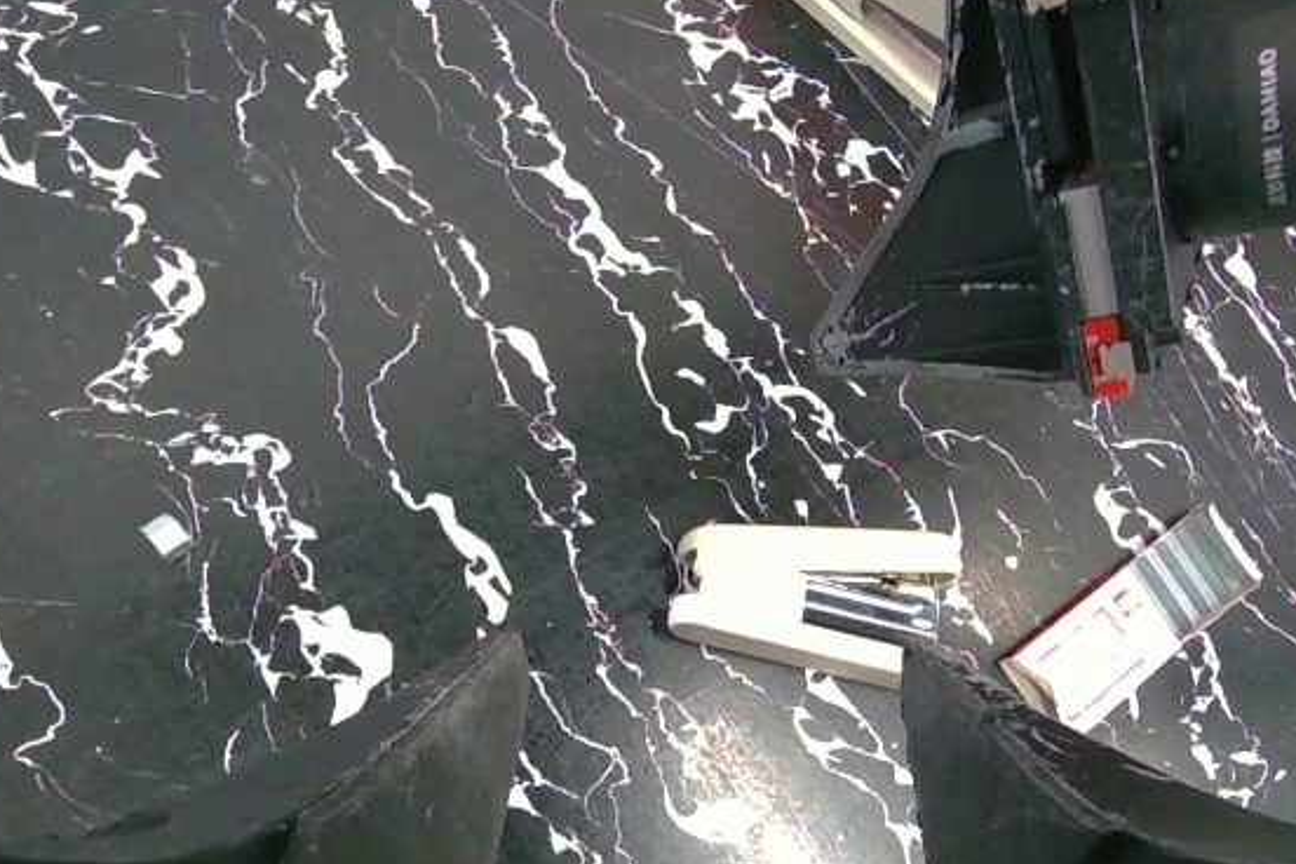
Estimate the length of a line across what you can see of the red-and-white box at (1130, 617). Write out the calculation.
Real size ≈ 4.1 cm
Opposite edges: (1100, 579), (1165, 660)
Apparent size = sqrt((1165 - 1100)^2 + (660 - 579)^2) = 104 px
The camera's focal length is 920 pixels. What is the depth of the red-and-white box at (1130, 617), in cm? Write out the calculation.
Distance from the camera = focal length * real size / apparent size = 920 * 4.1 / 104 = 36.3 cm
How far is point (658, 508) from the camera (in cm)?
34.6
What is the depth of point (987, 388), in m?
0.394
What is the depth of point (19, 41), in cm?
34.1
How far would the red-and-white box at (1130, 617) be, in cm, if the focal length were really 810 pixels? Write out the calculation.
Distance from the camera = focal length * real size / apparent size = 810 * 4.1 / 104 = 31.9 cm
